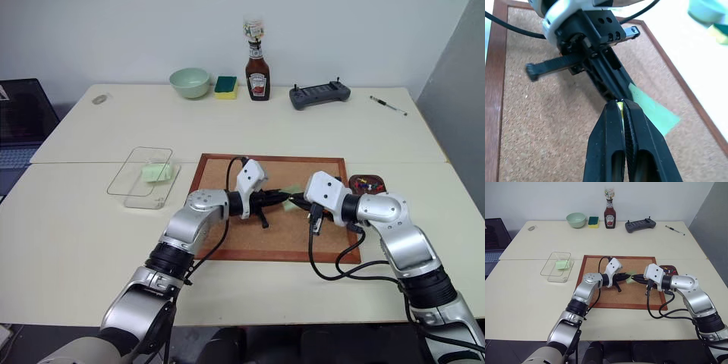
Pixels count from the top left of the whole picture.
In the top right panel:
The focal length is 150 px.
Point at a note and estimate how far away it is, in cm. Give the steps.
Location: (652, 108)
Edges: (629, 84), (672, 128)
Size in the image = √((672 − 629)² + (128 − 84)²) = 62 px
True size ≈ 5.0 cm
Depth = focal length × true size / size in the image = 150 × 5.0 / 62 = 12.1 cm
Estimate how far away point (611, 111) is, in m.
0.08
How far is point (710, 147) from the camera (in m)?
0.20
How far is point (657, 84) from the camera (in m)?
0.24
